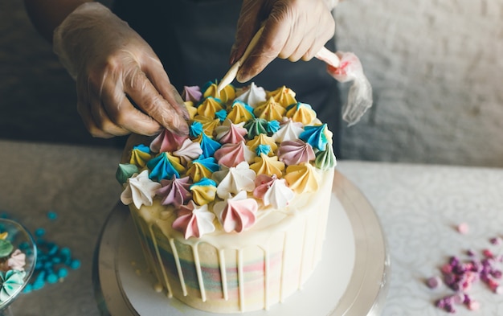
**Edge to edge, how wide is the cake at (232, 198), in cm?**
17.7 cm

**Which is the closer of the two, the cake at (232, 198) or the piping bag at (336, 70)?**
The cake

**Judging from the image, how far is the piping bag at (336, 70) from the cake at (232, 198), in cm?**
18.9 cm

